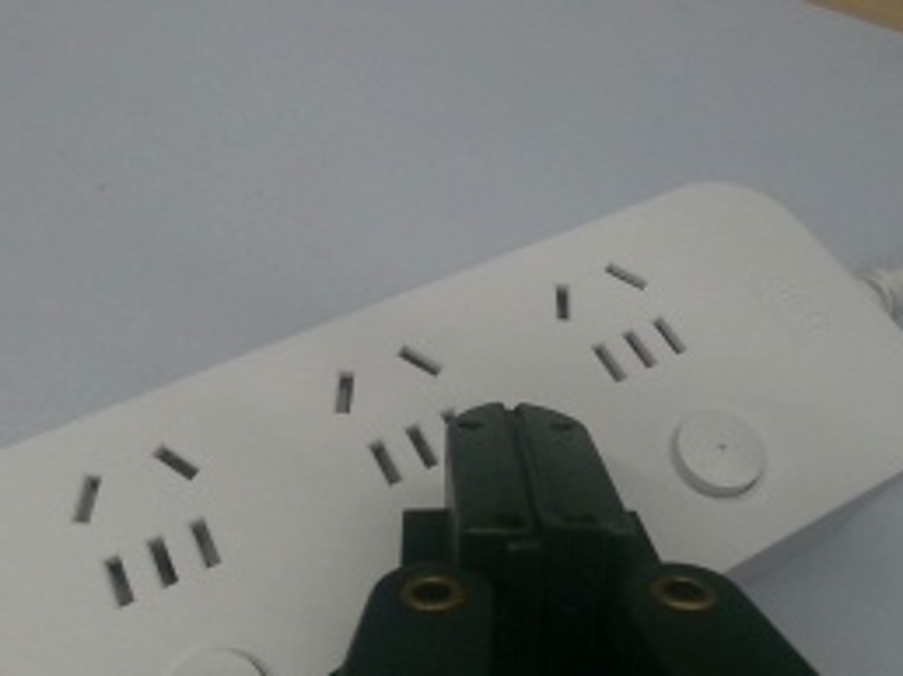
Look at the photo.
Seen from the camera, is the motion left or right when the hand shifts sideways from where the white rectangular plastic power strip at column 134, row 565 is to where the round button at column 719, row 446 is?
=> Right
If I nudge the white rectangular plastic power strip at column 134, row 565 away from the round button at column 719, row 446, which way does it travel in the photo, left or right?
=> Left
